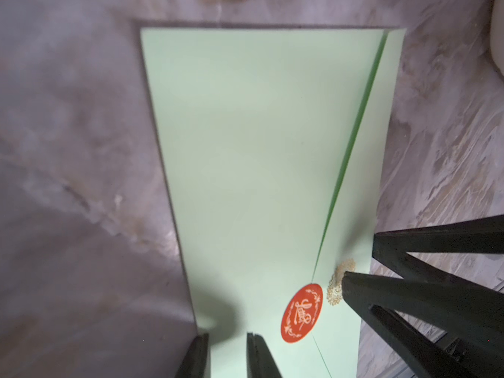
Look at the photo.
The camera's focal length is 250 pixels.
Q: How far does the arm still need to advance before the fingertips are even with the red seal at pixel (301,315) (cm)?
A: About 2.5 centimetres along the axis.
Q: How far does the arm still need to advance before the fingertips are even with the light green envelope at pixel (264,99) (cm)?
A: About 2.3 centimetres along the axis.
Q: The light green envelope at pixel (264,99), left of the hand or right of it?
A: Should be right.
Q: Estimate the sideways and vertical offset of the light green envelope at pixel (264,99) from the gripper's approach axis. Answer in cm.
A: It's 1.1 centimetres right and 8.0 centimetres up in the gripper's frame.
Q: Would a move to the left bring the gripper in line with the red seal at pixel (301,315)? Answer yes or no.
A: No
